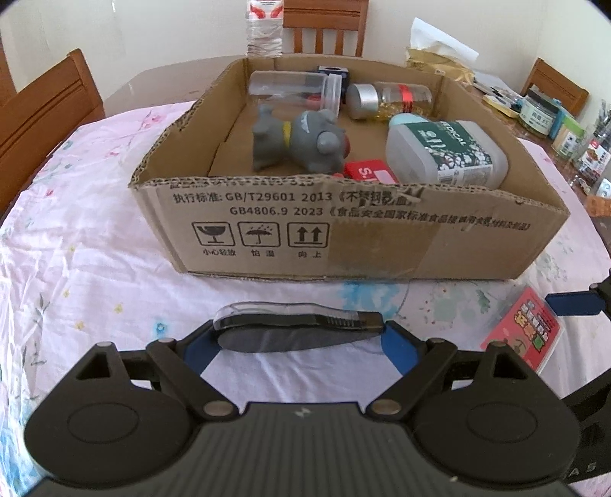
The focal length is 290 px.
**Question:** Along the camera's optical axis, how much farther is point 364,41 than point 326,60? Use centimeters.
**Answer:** 68.3

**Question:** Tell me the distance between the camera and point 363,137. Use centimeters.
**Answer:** 25.9

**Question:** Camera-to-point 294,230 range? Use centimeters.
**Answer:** 13.7

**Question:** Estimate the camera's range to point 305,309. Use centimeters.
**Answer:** 12.6

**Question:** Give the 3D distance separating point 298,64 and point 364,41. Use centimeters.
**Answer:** 102.1

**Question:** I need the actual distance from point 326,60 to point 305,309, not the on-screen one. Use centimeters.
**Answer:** 28.7

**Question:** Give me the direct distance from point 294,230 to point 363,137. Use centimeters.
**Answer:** 17.2

